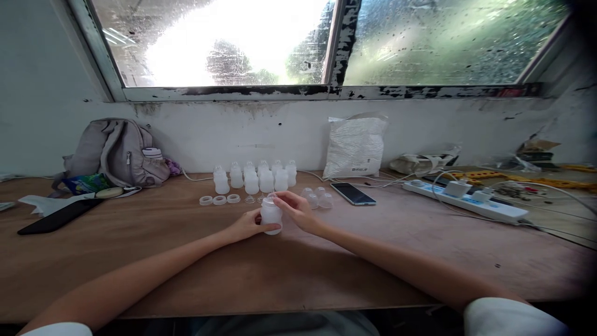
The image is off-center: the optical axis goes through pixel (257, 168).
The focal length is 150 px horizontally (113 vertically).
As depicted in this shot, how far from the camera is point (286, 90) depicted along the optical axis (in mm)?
613

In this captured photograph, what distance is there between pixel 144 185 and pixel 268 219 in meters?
0.59

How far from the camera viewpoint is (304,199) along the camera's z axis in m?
0.31

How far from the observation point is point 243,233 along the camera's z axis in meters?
0.30

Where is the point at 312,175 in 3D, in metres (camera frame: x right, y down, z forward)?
(0.256, 0.043, 0.686)

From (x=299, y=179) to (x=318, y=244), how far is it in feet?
1.29

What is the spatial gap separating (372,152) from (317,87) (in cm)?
41.4

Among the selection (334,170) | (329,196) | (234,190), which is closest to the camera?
(329,196)

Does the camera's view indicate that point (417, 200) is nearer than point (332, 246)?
No

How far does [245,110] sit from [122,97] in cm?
51.4

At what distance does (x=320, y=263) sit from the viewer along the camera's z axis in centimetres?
26.7

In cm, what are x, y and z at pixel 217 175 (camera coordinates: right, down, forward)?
(-13.8, 3.1, 51.0)

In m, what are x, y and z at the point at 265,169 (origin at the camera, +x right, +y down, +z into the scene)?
(0.029, 0.005, 0.534)

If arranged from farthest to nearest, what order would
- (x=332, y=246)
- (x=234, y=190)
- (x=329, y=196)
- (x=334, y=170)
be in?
(x=334, y=170) > (x=234, y=190) > (x=329, y=196) > (x=332, y=246)

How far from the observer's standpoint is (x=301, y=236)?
1.108 feet

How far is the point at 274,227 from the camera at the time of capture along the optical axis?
12.53 inches

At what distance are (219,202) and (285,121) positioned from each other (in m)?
0.51

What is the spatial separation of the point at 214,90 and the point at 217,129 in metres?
0.20

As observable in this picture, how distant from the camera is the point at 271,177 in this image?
0.53 m

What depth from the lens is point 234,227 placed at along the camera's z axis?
30.9cm

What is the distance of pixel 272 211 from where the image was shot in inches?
12.46

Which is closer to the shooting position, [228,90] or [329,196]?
[329,196]

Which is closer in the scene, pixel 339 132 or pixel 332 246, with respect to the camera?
pixel 332 246
